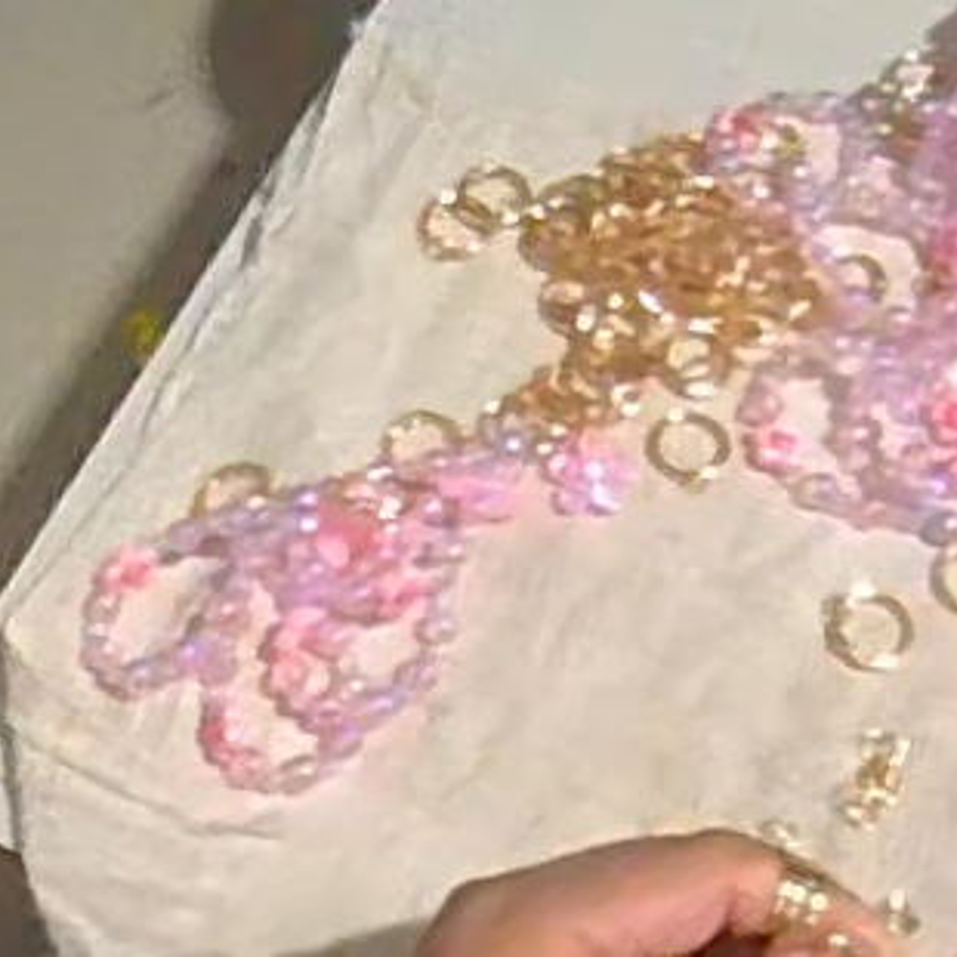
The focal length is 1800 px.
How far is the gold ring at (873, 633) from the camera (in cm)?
47.7
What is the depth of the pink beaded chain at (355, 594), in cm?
47.0
